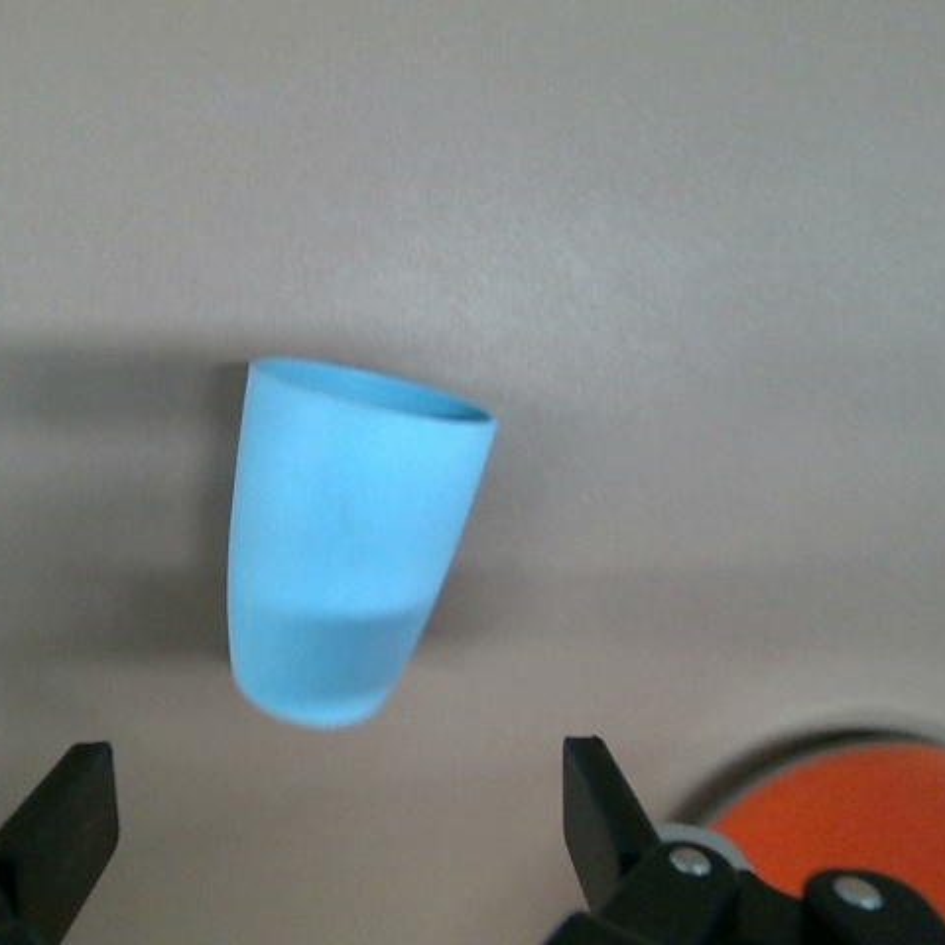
1. What move do the gripper fingers need, in their own frame, to reach the cup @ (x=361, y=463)?
A: 0.1 inches right, then 2.2 inches up, then 2.2 inches forward
B: 0.1 inches right, then 2.2 inches down, then 2.2 inches forward
A
